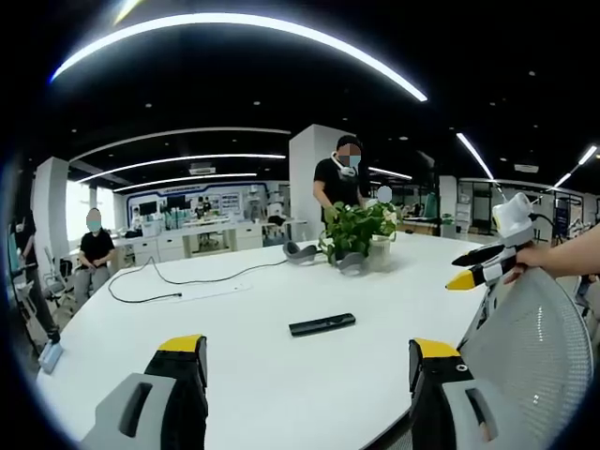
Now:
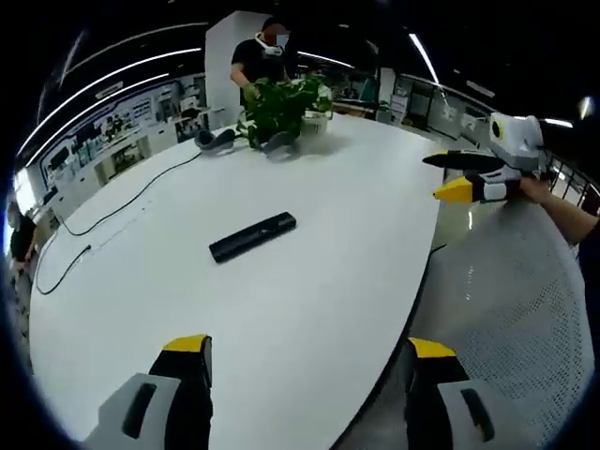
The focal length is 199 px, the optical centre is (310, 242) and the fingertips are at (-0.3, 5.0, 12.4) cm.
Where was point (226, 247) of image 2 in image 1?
[301, 327]
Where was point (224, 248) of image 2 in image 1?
[300, 328]
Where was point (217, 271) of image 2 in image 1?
[290, 341]
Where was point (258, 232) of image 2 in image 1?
[326, 323]
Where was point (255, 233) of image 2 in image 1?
[324, 323]
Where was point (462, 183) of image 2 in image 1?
[465, 273]
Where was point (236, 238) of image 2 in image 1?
[309, 324]
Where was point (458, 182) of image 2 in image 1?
[462, 273]
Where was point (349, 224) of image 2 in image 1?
[396, 325]
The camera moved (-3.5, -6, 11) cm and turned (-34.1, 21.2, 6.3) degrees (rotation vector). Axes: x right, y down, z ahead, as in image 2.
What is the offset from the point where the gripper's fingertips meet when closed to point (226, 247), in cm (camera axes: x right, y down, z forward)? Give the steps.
In image 1: (301, 327)
Lens distortion: too large to triangulate
Depth by eye ≈ 28.2 cm
Right of the camera ≈ -12.8 cm
Down from the camera ≈ 0.7 cm
Offset = (right, down, depth) - fingertips = (-12.8, 0.7, 28.2) - (-0.3, 5.0, 12.4) = (-12.5, -4.3, 15.8) cm
Is that point where the fingertips would close? no
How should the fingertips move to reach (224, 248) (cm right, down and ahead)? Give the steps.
In image 1: (300, 328)
Lens distortion: too large to triangulate
Depth by eye ≈ 28.0 cm
Right of the camera ≈ -13.0 cm
Down from the camera ≈ 0.9 cm
Offset = (right, down, depth) - fingertips = (-13.0, 0.9, 28.0) - (-0.3, 5.0, 12.4) = (-12.7, -4.1, 15.6) cm
Is that point where the fingertips would close? no
